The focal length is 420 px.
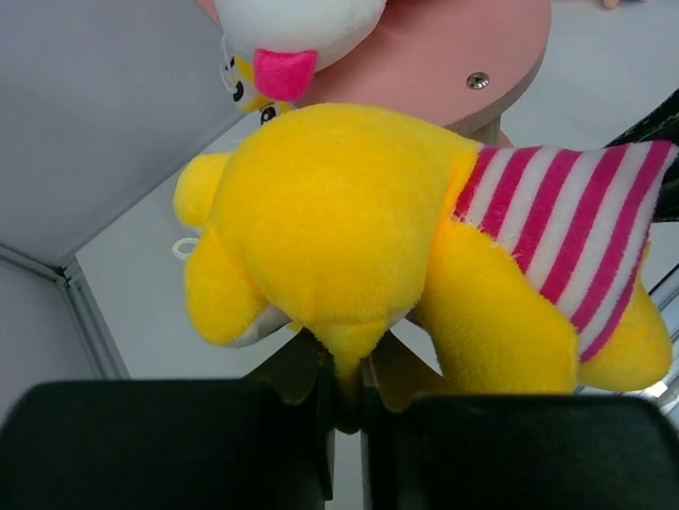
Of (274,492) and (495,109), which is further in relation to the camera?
(495,109)

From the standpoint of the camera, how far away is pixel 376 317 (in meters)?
0.095

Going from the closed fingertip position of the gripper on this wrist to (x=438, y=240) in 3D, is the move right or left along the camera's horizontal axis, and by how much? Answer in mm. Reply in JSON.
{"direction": "right", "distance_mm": 24}

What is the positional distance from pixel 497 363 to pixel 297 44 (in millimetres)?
202

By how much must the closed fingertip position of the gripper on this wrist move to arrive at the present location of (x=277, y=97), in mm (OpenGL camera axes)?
(-40, 111, -89)

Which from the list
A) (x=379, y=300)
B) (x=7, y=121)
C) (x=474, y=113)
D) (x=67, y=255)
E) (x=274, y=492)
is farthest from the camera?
(x=67, y=255)

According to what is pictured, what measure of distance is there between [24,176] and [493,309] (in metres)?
0.811

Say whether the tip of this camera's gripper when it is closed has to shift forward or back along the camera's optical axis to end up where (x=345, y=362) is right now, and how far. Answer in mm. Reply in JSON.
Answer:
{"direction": "back", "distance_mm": 54}

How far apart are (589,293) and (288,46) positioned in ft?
0.650

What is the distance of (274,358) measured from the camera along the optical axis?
91mm

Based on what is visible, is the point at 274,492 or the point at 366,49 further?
the point at 366,49

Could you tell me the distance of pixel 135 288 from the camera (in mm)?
707

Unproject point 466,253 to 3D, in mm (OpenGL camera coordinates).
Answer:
(31, 1, -106)

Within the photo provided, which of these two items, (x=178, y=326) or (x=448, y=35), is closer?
(x=448, y=35)

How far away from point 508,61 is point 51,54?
649 mm

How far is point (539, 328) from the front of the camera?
0.312ft

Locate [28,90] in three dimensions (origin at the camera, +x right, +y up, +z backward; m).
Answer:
(-0.464, 0.241, -0.601)

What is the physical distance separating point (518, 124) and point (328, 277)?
25.55 inches

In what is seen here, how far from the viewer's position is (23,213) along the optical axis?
0.703m

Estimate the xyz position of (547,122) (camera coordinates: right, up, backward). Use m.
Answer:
(0.312, 0.204, -0.631)

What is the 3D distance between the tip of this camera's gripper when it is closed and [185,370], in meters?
0.544

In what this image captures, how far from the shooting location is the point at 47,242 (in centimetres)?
76.2

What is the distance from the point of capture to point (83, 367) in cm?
68.0

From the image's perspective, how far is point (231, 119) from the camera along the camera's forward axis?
2.699ft

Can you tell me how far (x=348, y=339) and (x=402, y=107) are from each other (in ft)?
0.624

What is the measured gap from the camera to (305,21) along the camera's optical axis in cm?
21.9

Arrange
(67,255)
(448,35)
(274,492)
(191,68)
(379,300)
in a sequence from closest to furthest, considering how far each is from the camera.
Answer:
(274,492) < (379,300) < (448,35) < (191,68) < (67,255)
